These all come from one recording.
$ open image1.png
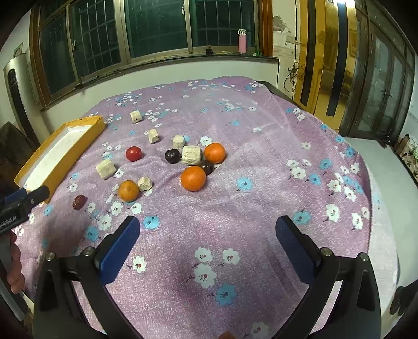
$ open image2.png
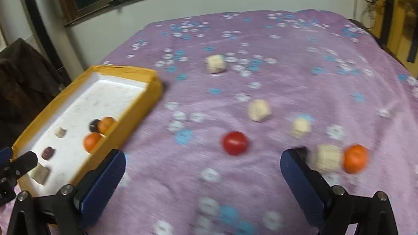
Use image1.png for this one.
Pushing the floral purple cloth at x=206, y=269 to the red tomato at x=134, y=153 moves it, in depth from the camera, farther
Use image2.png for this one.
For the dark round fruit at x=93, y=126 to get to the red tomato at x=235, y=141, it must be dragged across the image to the right.
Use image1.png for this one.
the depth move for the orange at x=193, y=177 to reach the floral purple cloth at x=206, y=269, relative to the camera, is closer
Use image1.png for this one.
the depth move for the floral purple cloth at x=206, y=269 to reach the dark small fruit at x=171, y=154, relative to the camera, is farther
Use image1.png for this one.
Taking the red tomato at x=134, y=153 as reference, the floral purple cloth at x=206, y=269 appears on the right side in the photo.
